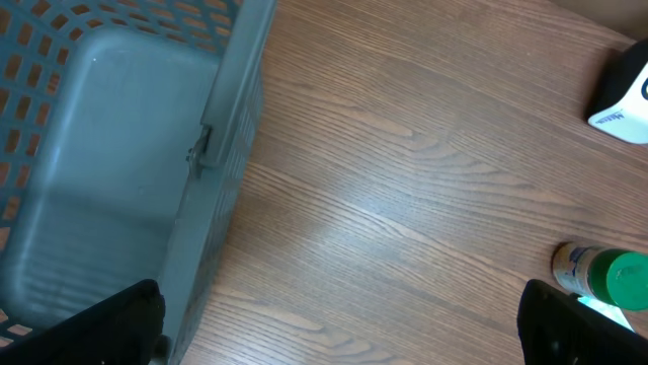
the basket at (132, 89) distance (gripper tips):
42 cm.
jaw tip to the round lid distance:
44 cm.
